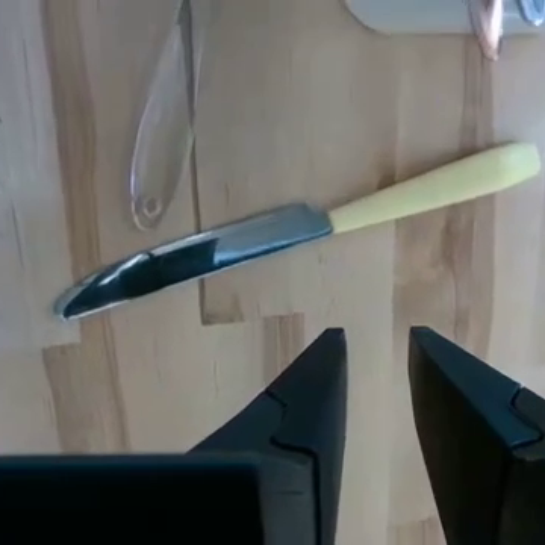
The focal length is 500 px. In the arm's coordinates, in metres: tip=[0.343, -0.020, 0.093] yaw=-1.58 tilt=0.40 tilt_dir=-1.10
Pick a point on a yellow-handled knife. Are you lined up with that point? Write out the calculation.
Yellow-handled knife: pixel (311, 227)
Where the gripper would land: (277, 270)
Error right in the image ≈ 0.014 m
Error up in the image ≈ 0.017 m
Image right, in the arm's axes = (cos(yaw), sin(yaw)) = (cos(-1.58), sin(-1.58)) = (-0.009, -1.000)
Image up, in the arm's axes = (-sin(yaw), cos(yaw)) = (1.000, -0.009)
Move = error right × image right + error up × image up = 0.014 × (-0.009, -1.000) + 0.017 × (1.000, -0.009) = (0.017, -0.014) m
New position = tip + move = (0.343, -0.020) + (0.017, -0.014) = (0.360, -0.034) m
Distance to move = √(0.017² + (-0.014)²) = 0.022 m
Lined up (within 0.02 m)? 0.022 ≥ 0.02, so no
